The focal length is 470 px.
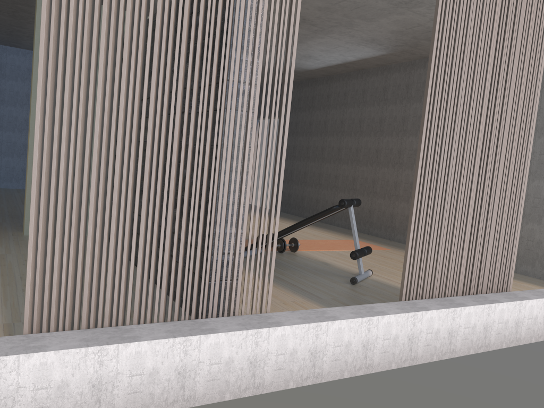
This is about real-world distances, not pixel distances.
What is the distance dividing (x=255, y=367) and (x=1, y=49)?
9.42m

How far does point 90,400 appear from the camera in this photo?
69.3 inches

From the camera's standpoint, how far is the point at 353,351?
2410 mm

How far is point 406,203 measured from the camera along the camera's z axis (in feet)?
23.3

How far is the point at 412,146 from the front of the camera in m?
7.06

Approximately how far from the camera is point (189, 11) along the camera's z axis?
2.01 meters

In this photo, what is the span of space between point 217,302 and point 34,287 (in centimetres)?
78

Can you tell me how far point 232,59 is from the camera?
210 centimetres

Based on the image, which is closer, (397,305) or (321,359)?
(321,359)

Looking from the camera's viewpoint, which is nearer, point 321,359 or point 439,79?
point 321,359

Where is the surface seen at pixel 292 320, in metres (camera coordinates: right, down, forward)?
(0.10, 0.56, 2.27)

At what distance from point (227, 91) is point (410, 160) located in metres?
5.00

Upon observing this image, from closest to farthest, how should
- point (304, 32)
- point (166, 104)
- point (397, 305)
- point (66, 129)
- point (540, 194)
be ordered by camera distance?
point (66, 129) → point (166, 104) → point (397, 305) → point (540, 194) → point (304, 32)

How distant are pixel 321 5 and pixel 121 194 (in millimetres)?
3964

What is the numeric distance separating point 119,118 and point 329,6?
3.91 meters

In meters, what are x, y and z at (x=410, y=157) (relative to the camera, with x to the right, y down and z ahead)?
(2.09, -0.70, 7.08)

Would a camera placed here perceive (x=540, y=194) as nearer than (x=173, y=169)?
No

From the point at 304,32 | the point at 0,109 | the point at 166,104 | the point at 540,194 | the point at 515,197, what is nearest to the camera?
the point at 166,104

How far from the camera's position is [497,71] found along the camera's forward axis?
304 cm

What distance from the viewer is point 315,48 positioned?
6.99 metres

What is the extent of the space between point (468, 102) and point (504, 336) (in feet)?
5.03

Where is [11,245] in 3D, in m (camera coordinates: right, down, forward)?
(-2.45, 0.39, 4.43)

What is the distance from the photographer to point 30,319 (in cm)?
183
